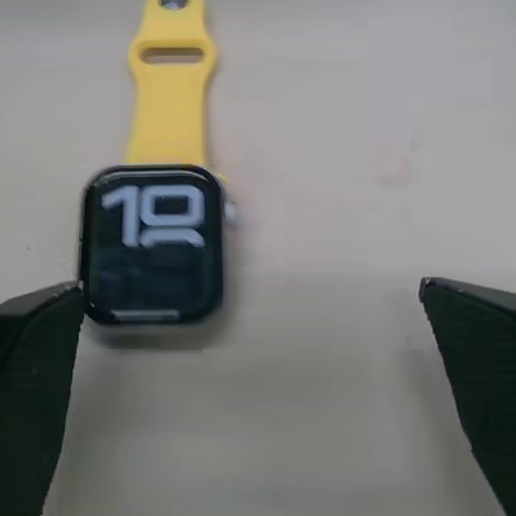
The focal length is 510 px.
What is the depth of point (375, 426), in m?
0.104
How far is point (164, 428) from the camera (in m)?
0.105
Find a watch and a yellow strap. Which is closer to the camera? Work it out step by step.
Watch: pixel (153, 210), depth ≈ 11.2 cm
Yellow strap: pixel (170, 113), depth ≈ 14.5 cm
Compare the depths: 11.2 < 14.5
Answer: watch
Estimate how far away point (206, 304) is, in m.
0.104
